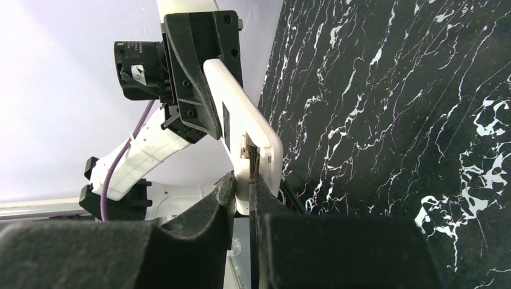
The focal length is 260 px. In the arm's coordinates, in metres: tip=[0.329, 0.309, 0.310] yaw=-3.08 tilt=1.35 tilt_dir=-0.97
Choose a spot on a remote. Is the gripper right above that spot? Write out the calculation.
Remote: pixel (240, 108)
Going straight down, the gripper lands at: (508, 175)
Offset right in the image ≈ -0.003 m
Offset up in the image ≈ 0.041 m
Image right, in the arm's axes = (cos(yaw), sin(yaw)) = (cos(-3.08), sin(-3.08)) = (-0.998, -0.062)
Image up, in the arm's axes = (-sin(yaw), cos(yaw)) = (0.062, -0.998)
Move = offset right × image right + offset up × image up = -0.003 × (-0.998, -0.062) + 0.041 × (0.062, -0.998) = (0.006, -0.041) m
New position = tip + move = (0.329, 0.309) + (0.006, -0.041) = (0.335, 0.268) m
Length of the move = √(0.006² + (-0.041)²) = 0.041 m
Lined up (within 0.02 m)? 0.041 ≥ 0.02, so no
